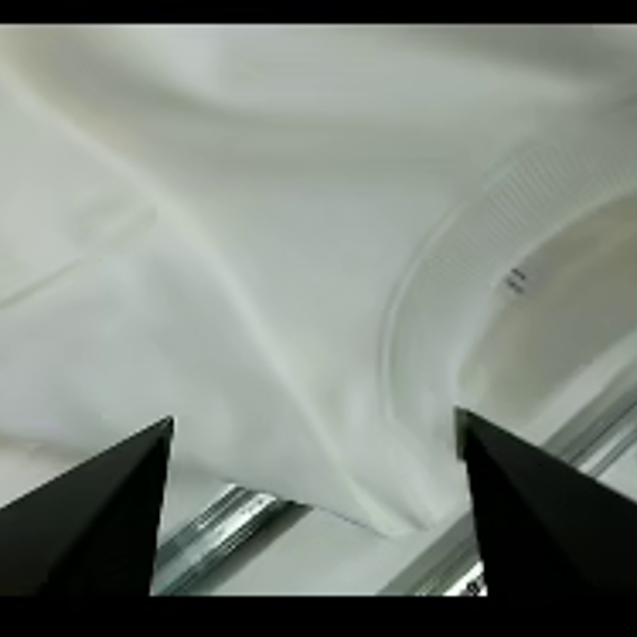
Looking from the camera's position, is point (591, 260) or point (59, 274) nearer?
point (59, 274)

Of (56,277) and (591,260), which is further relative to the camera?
(591,260)

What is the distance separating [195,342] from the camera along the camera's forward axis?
0.335m

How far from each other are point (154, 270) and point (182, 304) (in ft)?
0.059

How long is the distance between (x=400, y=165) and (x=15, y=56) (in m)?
0.164

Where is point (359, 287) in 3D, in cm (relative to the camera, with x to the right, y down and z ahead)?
(1.8, -1.4, 36.6)

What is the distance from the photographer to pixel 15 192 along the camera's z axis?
29.6cm

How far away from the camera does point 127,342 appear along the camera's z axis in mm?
324

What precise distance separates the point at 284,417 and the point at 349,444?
37 millimetres

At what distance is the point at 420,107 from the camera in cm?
36.0

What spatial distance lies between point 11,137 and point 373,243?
0.513ft

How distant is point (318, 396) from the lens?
1.190 ft

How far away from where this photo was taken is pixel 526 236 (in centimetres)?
40.4

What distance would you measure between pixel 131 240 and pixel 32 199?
0.129ft

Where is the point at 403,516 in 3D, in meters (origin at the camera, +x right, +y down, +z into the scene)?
(0.042, 0.097, 0.401)

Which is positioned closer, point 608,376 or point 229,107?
point 229,107

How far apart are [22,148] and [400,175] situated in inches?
6.29

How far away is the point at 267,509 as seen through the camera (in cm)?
36.8

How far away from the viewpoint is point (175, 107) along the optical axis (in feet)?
1.022

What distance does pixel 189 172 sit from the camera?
32.2 cm

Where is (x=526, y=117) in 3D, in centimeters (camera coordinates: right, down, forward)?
(9.8, -9.5, 38.8)
